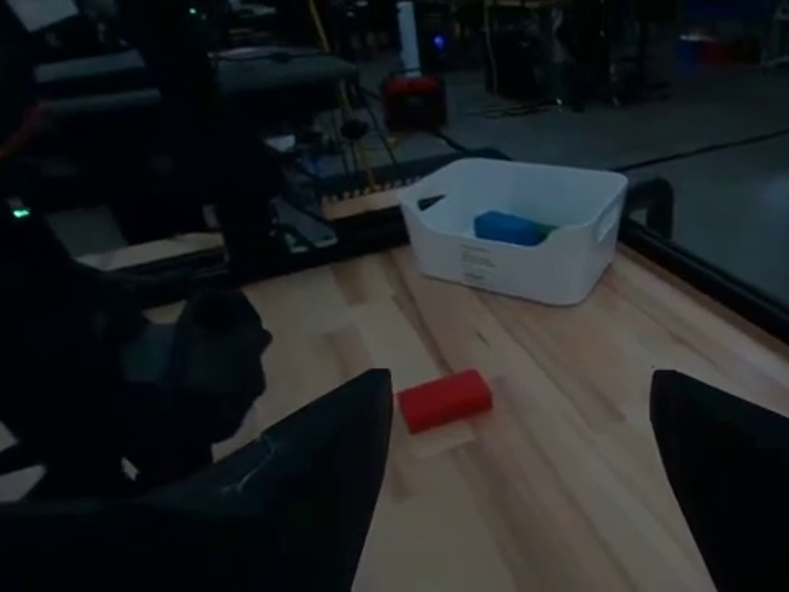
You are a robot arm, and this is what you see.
Prompt: Suppose scene points in front of the lens get negative z values. Which object's z is the maximum of the two, the small blue block @ (500, 227) or the red block @ (454, 397)?
Response: the red block

Prompt: Cutting a taut straight cable from the camera to each object, which object, the red block @ (454, 397) or the small blue block @ (500, 227), gets the longer cable?
Response: the small blue block

Prompt: If a banner gradually covered the image from the top down, which of the small blue block @ (500, 227) or the red block @ (454, 397) would be hidden first?
Response: the small blue block

